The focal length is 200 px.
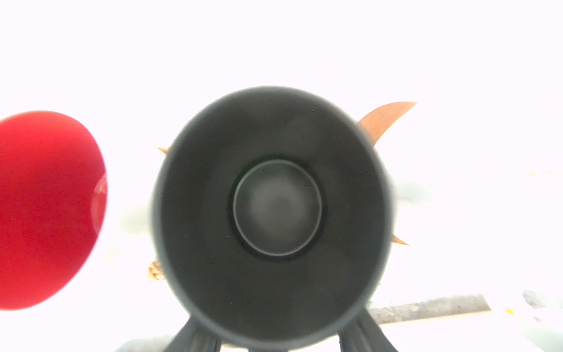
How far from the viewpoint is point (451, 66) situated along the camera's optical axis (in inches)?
7.06

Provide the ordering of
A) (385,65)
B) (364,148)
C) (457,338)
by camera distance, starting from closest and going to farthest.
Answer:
(364,148)
(457,338)
(385,65)

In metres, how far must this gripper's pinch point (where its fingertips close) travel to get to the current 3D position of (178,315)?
0.115

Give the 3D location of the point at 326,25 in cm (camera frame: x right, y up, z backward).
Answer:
(4.7, 13.8, -18.8)

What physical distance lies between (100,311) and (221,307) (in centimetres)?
16.5

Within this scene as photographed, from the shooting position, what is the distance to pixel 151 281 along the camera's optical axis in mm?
161

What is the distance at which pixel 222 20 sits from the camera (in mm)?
192

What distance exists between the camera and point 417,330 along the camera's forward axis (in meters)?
0.149

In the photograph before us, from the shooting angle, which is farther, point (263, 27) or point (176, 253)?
point (263, 27)

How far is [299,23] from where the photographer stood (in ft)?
0.622

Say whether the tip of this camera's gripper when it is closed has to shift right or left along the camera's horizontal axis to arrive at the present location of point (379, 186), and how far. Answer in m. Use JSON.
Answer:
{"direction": "right", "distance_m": 0.035}

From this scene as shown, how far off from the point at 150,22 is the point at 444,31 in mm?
281

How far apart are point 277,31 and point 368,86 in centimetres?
9.9

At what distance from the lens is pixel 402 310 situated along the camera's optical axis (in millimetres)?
155

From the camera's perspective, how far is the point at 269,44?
187mm

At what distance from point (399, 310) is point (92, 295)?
0.250 metres

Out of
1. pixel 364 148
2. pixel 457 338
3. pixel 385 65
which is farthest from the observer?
pixel 385 65

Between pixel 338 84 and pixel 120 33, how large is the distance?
21.6 cm

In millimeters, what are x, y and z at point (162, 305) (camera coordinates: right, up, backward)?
(-93, -95, -161)

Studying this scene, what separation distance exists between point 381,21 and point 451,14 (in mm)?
65

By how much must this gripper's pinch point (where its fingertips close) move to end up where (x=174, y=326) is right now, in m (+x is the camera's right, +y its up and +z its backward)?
(-0.082, -0.059, -0.065)

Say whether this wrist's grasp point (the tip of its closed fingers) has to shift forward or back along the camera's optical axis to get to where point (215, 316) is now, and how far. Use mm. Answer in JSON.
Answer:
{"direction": "back", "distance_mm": 29}

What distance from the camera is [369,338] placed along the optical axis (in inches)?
2.46

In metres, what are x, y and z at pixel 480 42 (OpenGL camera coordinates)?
(0.187, 0.119, -0.181)

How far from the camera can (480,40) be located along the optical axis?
0.596 ft

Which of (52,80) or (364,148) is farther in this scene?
(52,80)

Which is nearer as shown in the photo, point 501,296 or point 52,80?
point 501,296
